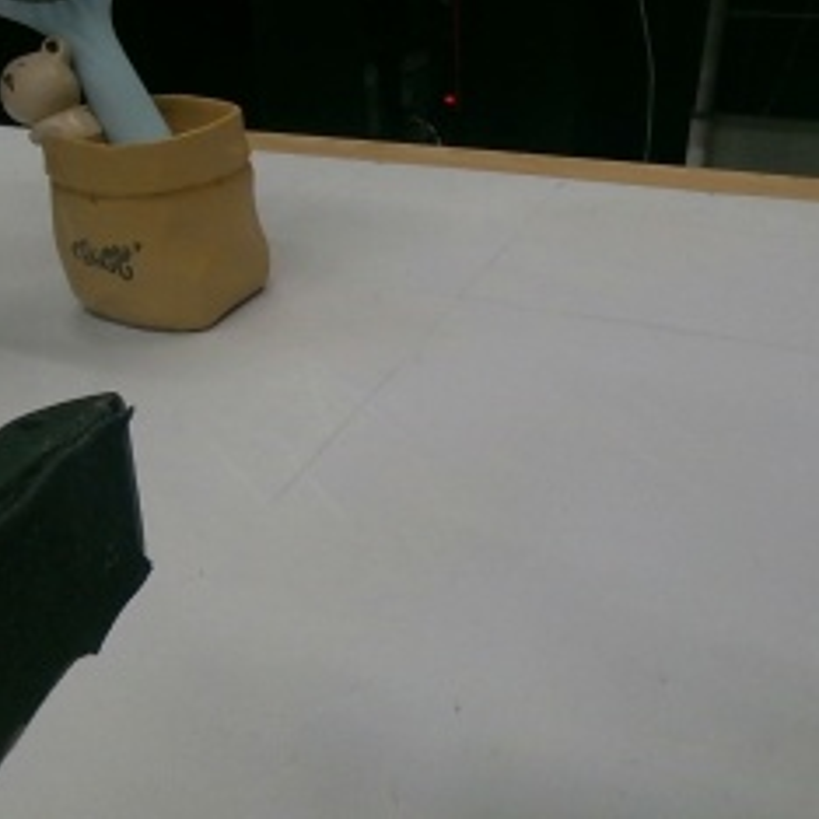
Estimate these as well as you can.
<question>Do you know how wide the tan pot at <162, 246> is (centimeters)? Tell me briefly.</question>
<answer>The tan pot at <162, 246> measures 7.7 cm across.</answer>
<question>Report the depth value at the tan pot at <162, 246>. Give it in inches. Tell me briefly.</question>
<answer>From the viewpoint of this photo, the tan pot at <162, 246> is 11.1 in away.</answer>
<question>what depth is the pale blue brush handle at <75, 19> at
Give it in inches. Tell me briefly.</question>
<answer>The distance between the lens and the pale blue brush handle at <75, 19> is 10.7 in.</answer>
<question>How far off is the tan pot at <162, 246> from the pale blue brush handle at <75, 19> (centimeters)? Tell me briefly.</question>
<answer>The pale blue brush handle at <75, 19> and the tan pot at <162, 246> are 8.6 cm apart.</answer>
